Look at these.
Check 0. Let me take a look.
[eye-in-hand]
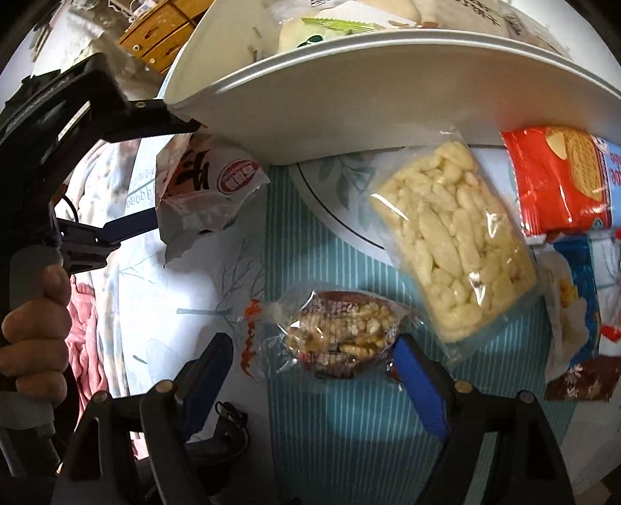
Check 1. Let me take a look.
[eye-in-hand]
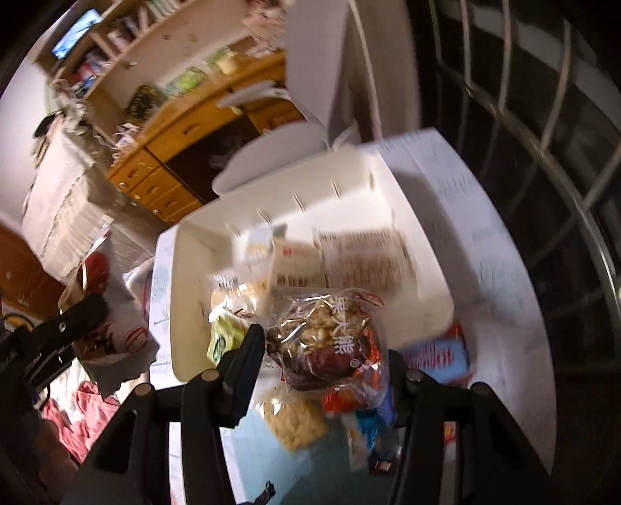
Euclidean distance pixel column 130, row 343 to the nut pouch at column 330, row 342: 0.134 metres.
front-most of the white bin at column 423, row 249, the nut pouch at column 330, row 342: The nut pouch.
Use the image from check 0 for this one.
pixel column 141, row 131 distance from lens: 0.087 metres.
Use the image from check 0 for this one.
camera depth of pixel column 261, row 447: 0.132 metres.
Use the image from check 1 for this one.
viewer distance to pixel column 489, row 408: 0.051 metres.
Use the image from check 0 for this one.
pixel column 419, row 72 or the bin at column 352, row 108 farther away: The bin at column 352, row 108.
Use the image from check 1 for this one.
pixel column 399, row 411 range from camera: 0.063 metres.
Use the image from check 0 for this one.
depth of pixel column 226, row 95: 0.079 metres.
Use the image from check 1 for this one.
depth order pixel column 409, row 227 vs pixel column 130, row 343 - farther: Pixel column 409, row 227.
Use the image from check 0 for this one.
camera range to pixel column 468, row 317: 0.082 metres.
